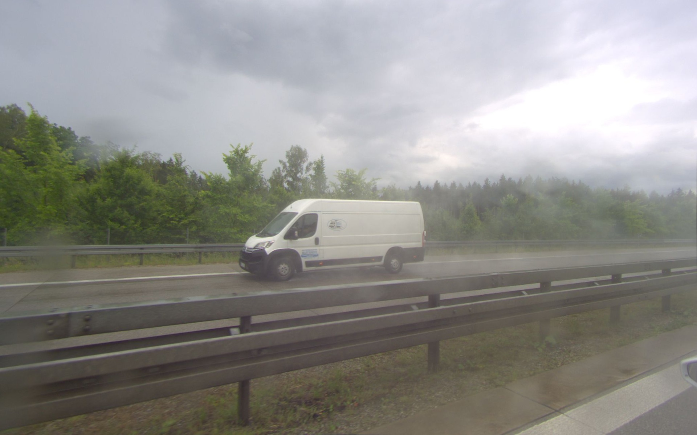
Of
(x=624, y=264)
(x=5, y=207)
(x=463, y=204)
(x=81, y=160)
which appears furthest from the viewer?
(x=463, y=204)

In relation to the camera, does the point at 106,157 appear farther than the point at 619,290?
Yes

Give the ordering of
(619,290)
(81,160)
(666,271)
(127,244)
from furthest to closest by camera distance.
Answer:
(81,160) > (127,244) > (666,271) > (619,290)

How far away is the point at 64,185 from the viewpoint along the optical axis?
14771 millimetres

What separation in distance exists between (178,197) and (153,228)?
177cm

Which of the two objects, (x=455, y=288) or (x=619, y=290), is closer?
(x=455, y=288)

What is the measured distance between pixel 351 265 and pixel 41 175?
1307 centimetres

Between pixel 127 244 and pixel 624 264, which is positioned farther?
pixel 127 244

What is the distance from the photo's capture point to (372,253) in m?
11.9

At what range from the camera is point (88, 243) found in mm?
12297

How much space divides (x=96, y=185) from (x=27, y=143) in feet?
9.68

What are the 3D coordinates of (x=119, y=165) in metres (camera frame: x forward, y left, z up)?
(15.56, 10.08, 2.30)

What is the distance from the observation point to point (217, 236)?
59.0 feet

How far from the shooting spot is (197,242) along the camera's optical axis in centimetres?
1409

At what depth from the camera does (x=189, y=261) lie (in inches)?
539

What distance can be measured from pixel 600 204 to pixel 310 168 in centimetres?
3260

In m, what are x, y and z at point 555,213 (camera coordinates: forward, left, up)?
(33.74, -19.26, 0.61)

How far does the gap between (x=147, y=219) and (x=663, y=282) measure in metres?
18.0

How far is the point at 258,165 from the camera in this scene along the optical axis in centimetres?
1811

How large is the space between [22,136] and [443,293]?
1760cm

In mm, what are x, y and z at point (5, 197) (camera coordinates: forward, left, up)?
(13902, 13460, 872)

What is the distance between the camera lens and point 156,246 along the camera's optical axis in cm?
1344

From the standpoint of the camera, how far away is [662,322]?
18.3 feet
